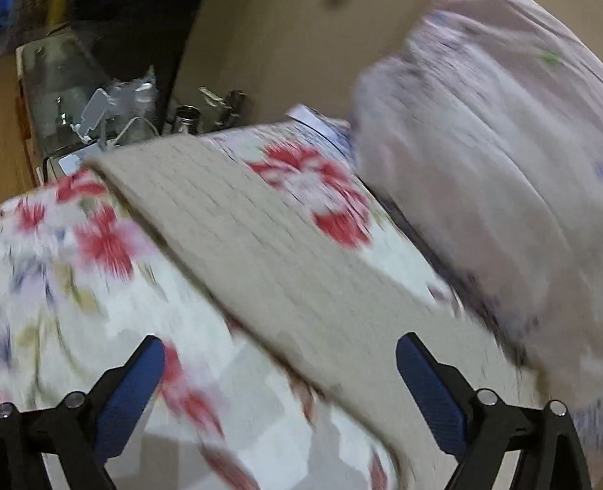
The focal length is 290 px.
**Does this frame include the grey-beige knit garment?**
Yes.

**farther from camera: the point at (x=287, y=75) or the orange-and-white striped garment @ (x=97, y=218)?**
Orange-and-white striped garment not visible.

